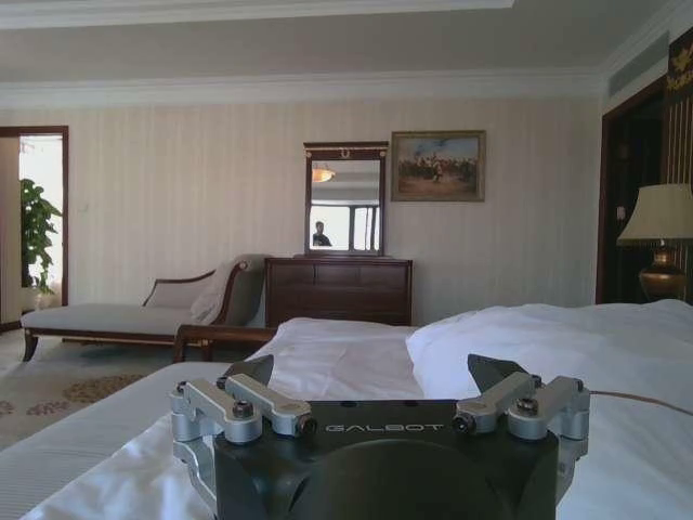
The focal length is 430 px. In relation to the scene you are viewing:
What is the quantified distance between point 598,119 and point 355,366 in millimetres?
3514

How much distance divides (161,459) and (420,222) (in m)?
3.308

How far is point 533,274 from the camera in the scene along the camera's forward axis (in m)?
3.641

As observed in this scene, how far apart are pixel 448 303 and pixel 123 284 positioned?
9.942 ft

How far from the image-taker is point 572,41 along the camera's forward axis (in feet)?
10.233

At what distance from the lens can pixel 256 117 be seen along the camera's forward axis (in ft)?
12.711

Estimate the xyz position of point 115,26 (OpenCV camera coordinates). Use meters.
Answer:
(-1.633, -1.682, 2.987)

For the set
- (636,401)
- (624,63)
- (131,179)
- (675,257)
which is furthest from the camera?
(131,179)

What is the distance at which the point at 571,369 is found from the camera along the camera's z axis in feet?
1.578

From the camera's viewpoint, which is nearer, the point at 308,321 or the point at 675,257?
the point at 308,321

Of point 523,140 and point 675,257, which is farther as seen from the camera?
point 523,140

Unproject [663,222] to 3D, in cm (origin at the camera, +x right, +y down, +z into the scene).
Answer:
(165.9, -22.4, 222.0)

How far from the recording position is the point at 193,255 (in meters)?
3.970

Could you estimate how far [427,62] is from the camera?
3.483m

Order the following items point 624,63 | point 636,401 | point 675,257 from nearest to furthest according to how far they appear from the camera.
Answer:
point 636,401, point 675,257, point 624,63

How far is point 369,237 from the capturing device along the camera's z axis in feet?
12.340

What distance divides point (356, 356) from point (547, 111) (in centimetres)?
329.3

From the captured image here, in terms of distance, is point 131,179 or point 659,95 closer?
point 659,95

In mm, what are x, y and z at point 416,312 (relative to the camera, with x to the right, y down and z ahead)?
(608, 416, 3761)

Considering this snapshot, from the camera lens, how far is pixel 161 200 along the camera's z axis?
3.988 meters

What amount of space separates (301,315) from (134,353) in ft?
5.186

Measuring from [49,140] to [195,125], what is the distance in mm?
1539

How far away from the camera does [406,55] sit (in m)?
3.379
